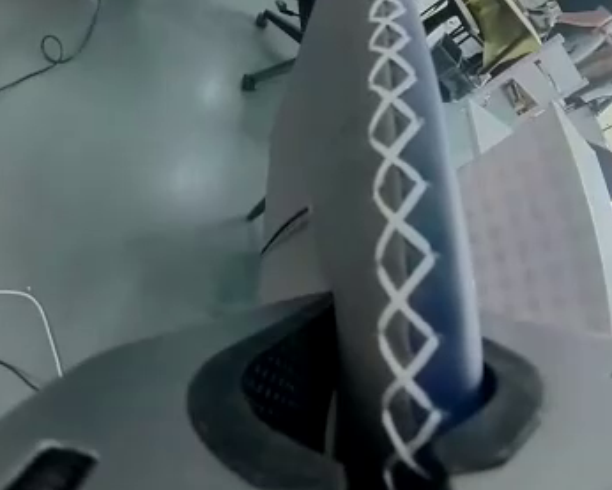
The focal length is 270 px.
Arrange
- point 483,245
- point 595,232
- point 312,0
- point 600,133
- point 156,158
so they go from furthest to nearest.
point 600,133 > point 156,158 > point 483,245 > point 312,0 > point 595,232

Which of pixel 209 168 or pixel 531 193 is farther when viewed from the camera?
pixel 209 168

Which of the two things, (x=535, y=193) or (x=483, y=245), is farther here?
(x=483, y=245)

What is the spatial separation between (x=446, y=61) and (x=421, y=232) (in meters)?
1.680

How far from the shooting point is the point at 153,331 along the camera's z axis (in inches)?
28.51

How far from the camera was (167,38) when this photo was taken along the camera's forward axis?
0.790m

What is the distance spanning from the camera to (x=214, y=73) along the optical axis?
860mm

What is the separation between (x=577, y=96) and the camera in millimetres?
1905

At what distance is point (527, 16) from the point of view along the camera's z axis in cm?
90.5

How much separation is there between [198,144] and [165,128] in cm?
12.2

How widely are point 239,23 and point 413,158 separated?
128.6 cm

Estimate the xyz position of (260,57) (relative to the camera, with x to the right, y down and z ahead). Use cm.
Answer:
(-22.2, -75.7, 94.1)

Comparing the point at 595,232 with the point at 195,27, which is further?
the point at 195,27

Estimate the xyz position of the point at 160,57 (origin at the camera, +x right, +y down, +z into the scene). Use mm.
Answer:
(-566, -626, 780)

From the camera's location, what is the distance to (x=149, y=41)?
2.503 ft

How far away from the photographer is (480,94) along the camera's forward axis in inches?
31.26

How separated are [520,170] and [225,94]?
39.66 inches

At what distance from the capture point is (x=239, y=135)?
88.0cm

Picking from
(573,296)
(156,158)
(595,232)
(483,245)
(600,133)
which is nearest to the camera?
(595,232)

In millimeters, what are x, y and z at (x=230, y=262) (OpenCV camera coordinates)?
(-224, 56, 833)

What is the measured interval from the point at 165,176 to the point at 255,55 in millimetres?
621

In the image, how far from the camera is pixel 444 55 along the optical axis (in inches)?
44.28
